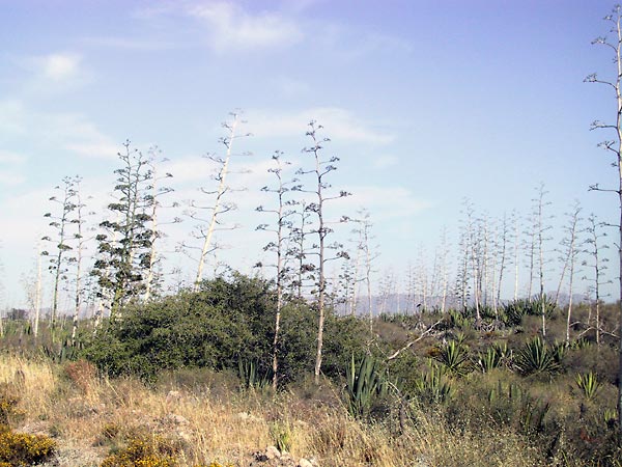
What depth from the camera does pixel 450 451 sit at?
20.0 feet

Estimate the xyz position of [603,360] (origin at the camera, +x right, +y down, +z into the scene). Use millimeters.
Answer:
(10476, 4543, 19719)

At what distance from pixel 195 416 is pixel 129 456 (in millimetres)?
2694

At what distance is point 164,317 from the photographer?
1562 cm

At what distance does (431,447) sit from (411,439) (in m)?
0.35

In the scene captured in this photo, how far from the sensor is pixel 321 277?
14.6 m

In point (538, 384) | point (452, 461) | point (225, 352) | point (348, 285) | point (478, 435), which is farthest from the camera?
point (348, 285)

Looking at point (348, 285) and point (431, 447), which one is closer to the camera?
point (431, 447)

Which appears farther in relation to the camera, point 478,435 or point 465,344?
point 465,344

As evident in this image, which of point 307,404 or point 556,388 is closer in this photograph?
point 307,404

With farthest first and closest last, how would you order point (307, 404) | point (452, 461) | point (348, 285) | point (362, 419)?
point (348, 285) → point (307, 404) → point (362, 419) → point (452, 461)

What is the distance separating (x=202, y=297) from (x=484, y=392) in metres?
8.90

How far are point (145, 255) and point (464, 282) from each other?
1114 inches

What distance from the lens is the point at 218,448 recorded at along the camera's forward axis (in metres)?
7.69

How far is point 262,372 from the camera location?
610 inches

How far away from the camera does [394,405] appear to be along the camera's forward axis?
9016 millimetres

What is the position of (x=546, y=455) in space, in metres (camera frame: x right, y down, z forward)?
(2.87, 2.70, 6.72)

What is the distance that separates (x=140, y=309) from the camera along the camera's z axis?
16.2 meters

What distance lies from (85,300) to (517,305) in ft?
94.1

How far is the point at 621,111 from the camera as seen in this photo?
965 cm

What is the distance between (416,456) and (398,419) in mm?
1498

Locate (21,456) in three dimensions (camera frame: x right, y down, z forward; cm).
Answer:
(-373, 286, 710)

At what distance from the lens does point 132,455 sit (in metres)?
6.80
